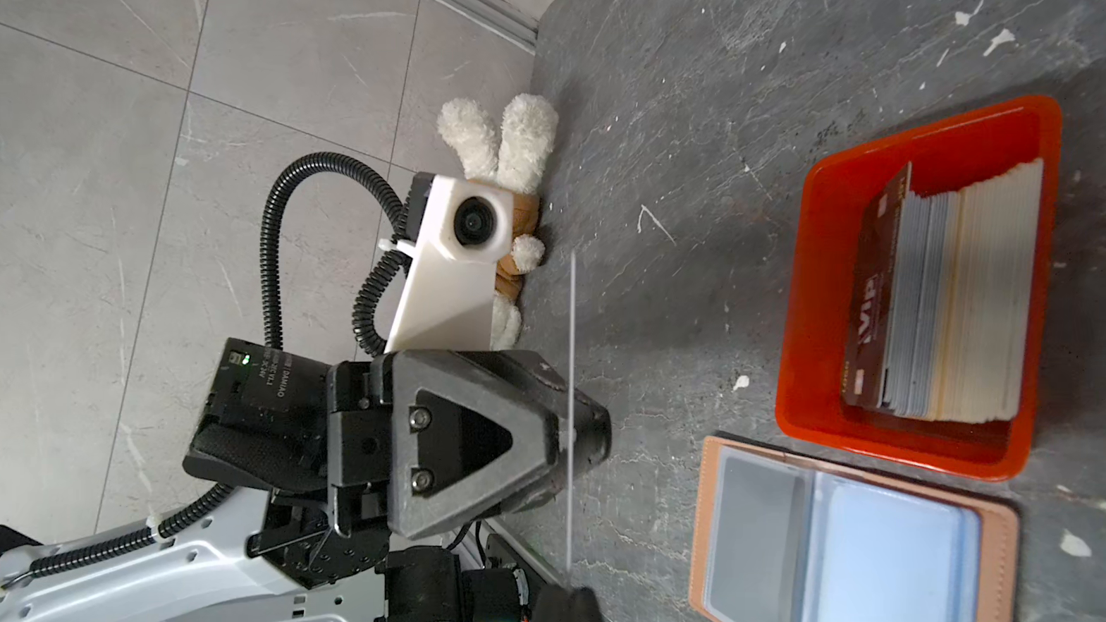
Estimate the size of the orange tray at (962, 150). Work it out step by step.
Real size ≈ 13.2 cm
Edges: (900, 461), (934, 123)
Size in the image = √((934 − 900)² + (461 − 123)²) = 340 px
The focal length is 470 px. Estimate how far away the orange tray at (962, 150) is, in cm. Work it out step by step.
Depth = focal length × real size / size in the image = 470 × 13.2 / 340 = 18.2 cm
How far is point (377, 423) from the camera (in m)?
0.188
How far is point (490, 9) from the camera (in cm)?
78.2
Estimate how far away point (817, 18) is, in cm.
30.4
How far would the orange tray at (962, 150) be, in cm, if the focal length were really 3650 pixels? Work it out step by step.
Depth = focal length × real size / size in the image = 3650 × 13.2 / 340 = 141.7 cm
